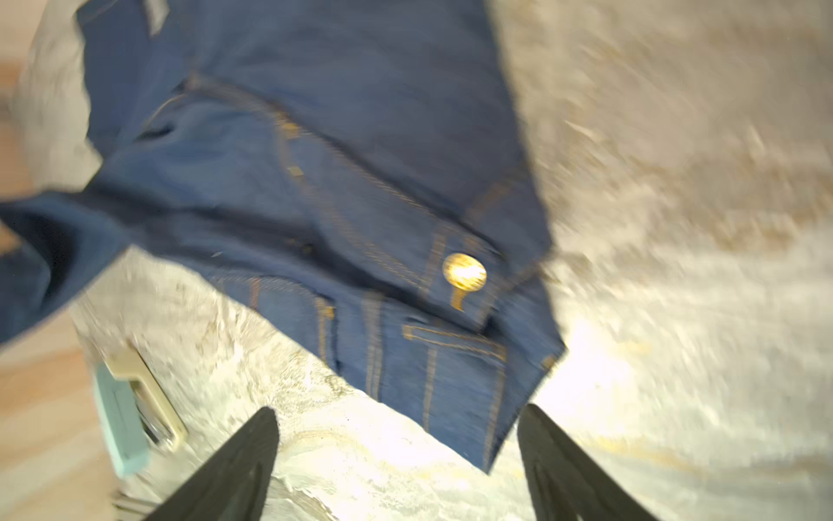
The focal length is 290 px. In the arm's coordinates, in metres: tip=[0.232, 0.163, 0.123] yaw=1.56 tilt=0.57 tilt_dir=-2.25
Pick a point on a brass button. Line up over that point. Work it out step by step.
Brass button: pixel (464, 272)
Spot straight below the gripper: (474, 326)
Gap right in the image: about -0.007 m
Gap up in the image: about 0.031 m
Image right, in the arm's axes = (cos(yaw), sin(yaw)) = (cos(1.56), sin(1.56)) = (0.011, 1.000)
Image up, in the arm's axes = (-sin(yaw), cos(yaw)) = (-1.000, 0.011)
Move = gap right * image right + gap up * image up = -0.007 * (0.011, 1.000) + 0.031 * (-1.000, 0.011) = (-0.031, -0.007) m
Target = tip + move = (0.232, 0.163) + (-0.031, -0.007) = (0.201, 0.156) m
Length of the move = sqrt((-0.031)^2 + (-0.007)^2) = 0.032 m
Lined up already (within 0.02 m)? 0.032 >= 0.02, so no
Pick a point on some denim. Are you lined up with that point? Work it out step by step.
Denim: pixel (302, 134)
Spot straight below the gripper: (474, 326)
Gap right in the image: about -0.130 m
Gap up in the image: about 0.119 m
Image right, in the arm's axes = (cos(yaw), sin(yaw)) = (cos(1.56), sin(1.56)) = (0.011, 1.000)
Image up, in the arm's axes = (-sin(yaw), cos(yaw)) = (-1.000, 0.011)
Move = gap right * image right + gap up * image up = -0.130 * (0.011, 1.000) + 0.119 * (-1.000, 0.011) = (-0.120, -0.129) m
Target = tip + move = (0.232, 0.163) + (-0.120, -0.129) = (0.112, 0.034) m
Length of the move = sqrt((-0.120)^2 + (-0.129)^2) = 0.176 m
Lined up (within 0.02 m)? 0.176 >= 0.02, so no
